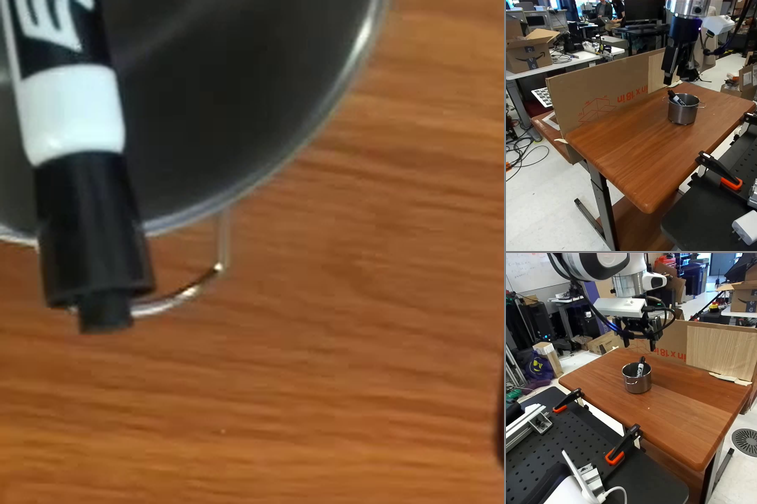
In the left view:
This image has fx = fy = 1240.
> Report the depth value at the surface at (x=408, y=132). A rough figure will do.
I'd say 12 in.
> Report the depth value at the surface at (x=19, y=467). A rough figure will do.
I'd say 13 in.
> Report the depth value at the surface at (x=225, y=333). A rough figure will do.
I'd say 12 in.
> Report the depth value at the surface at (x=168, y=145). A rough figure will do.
I'd say 9 in.
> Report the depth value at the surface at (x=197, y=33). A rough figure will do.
I'd say 10 in.
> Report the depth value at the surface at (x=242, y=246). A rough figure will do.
I'd say 12 in.
